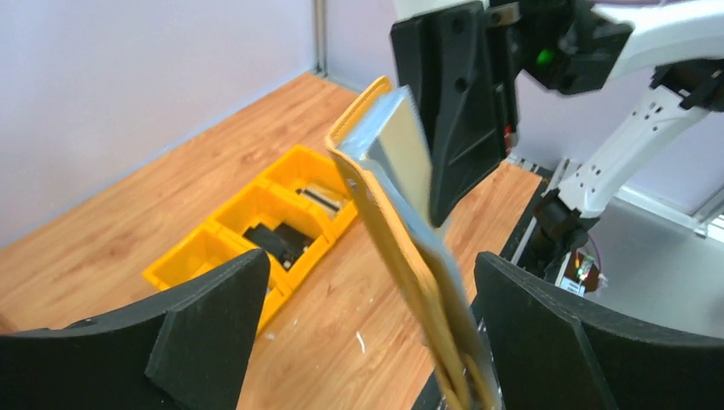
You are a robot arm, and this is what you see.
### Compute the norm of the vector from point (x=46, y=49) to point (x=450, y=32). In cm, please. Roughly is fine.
66cm

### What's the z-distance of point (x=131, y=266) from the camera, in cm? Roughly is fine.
62cm

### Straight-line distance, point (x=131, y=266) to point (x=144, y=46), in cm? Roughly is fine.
40cm

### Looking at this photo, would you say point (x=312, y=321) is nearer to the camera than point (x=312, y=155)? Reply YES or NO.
YES

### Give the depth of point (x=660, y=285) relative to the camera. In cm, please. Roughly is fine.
66cm

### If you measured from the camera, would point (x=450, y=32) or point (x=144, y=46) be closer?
point (x=450, y=32)

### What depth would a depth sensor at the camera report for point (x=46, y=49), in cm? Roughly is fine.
56cm

